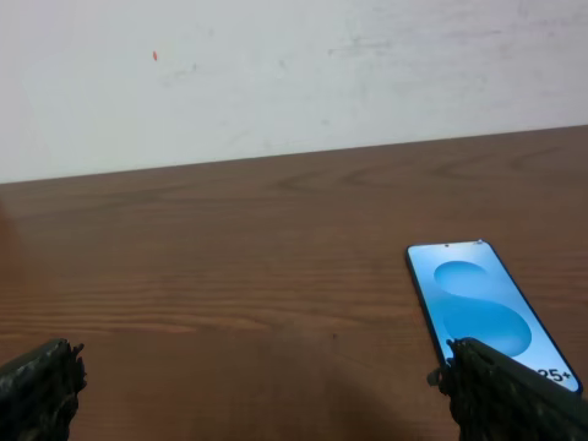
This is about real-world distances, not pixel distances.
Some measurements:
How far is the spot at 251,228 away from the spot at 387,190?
roughly 6.8 inches
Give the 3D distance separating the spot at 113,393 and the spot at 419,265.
roughly 10.5 inches
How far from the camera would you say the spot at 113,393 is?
roughly 10.9 inches
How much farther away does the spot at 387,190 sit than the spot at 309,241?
roughly 3.0 inches
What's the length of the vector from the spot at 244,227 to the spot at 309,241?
roughly 3.2 inches
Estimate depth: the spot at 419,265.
roughly 14.1 inches
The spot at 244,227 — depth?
roughly 17.7 inches
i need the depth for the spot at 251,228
roughly 17.6 inches
